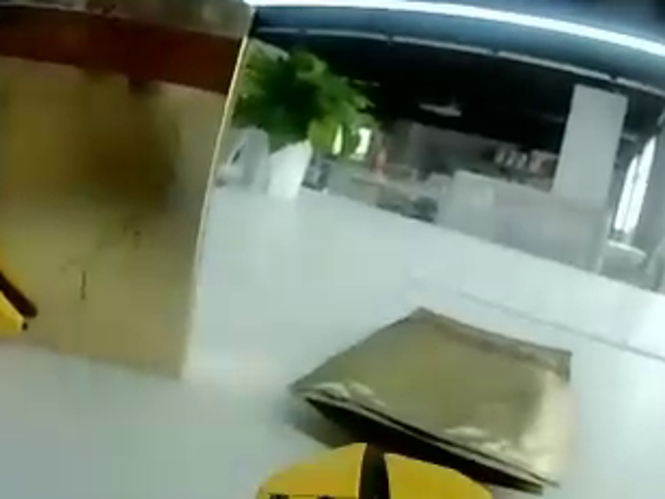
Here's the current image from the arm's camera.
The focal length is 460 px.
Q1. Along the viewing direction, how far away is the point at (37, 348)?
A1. about 18.2 centimetres

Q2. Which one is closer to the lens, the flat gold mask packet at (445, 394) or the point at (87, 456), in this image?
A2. the point at (87, 456)

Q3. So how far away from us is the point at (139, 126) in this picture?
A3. about 16.7 centimetres

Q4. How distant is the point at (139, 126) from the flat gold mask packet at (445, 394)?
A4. about 17.4 centimetres

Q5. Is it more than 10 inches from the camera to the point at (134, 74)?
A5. no

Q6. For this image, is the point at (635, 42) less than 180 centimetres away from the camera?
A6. no

